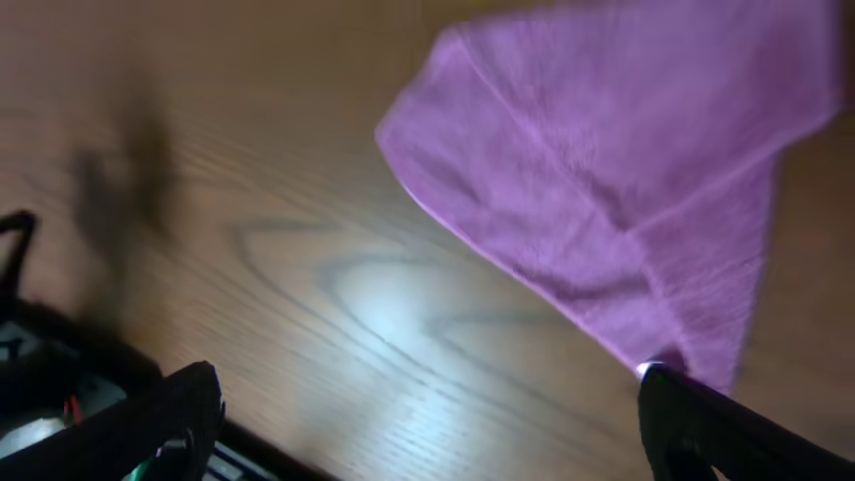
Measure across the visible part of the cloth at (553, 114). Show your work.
Physical span ≈ 22.8 cm
Edges: (425, 65), (770, 199)
Apparent span = √((770 - 425)² + (199 - 65)²) = 370 px
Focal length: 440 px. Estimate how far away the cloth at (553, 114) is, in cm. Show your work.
Distance from the camera = focal length × physical span / apparent span = 440 × 22.8 / 370 = 27.1 cm
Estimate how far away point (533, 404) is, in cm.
29.4
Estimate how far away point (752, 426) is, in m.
0.07
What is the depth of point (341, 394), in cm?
34.6
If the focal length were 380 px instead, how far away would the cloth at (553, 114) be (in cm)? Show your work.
Distance from the camera = focal length × physical span / apparent span = 380 × 22.8 / 370 = 23.4 cm
